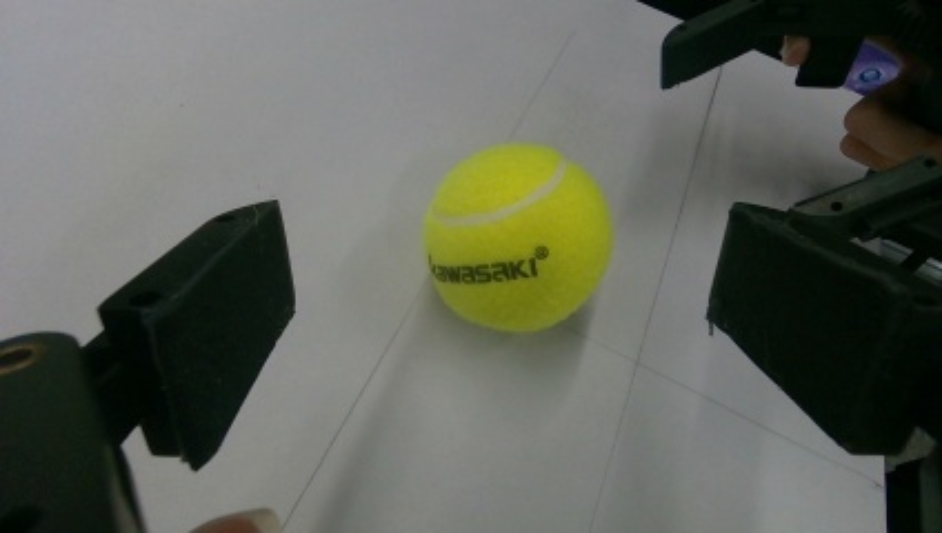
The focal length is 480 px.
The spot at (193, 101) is 0 centimetres above the table.
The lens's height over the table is 18 centimetres.
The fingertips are 9 centimetres off the table.
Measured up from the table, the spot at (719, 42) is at 7 centimetres.
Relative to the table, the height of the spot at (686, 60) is 6 centimetres.
